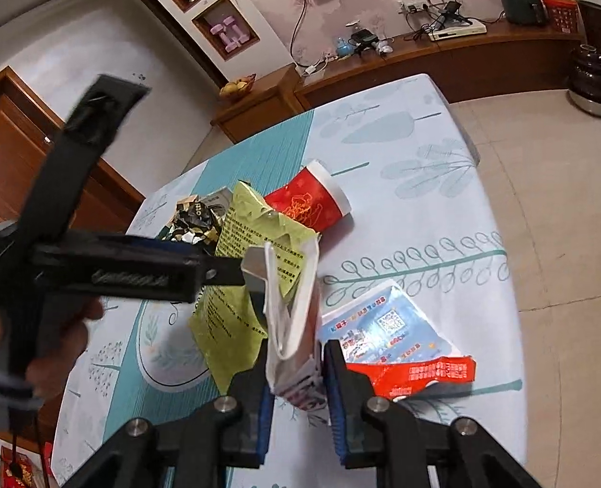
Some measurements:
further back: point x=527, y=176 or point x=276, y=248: Point x=527, y=176
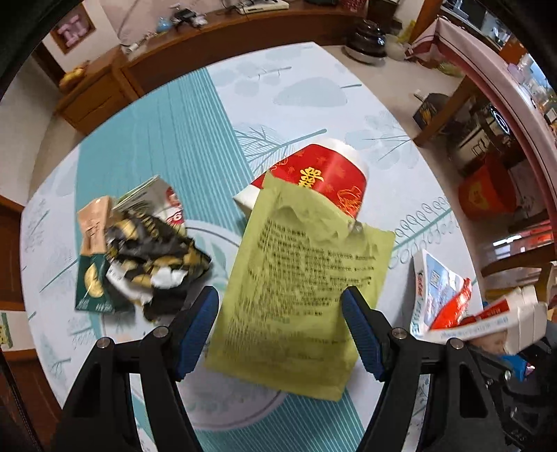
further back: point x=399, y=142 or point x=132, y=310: Point x=399, y=142
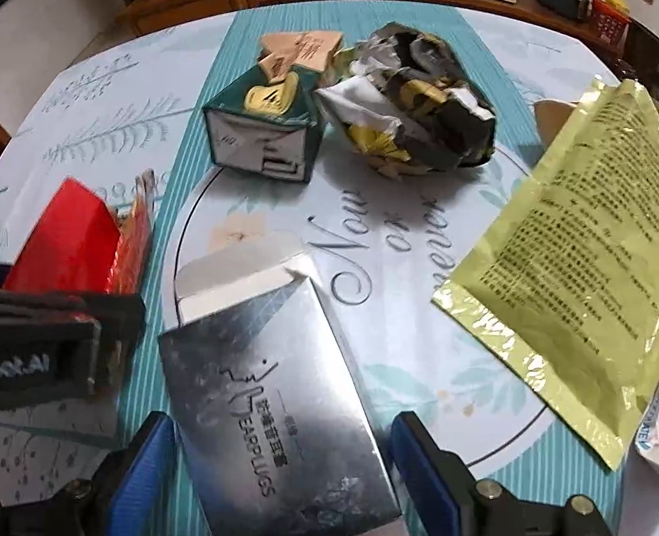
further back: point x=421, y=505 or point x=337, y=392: Point x=337, y=392
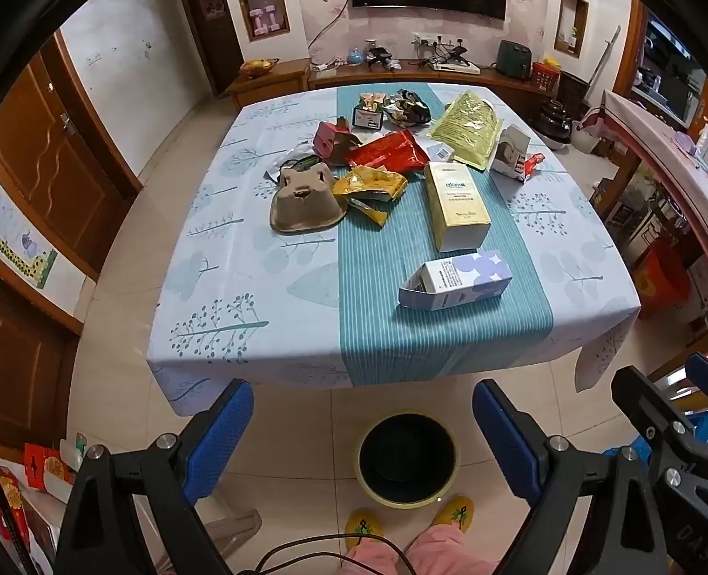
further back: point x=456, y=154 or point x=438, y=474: Point x=438, y=474
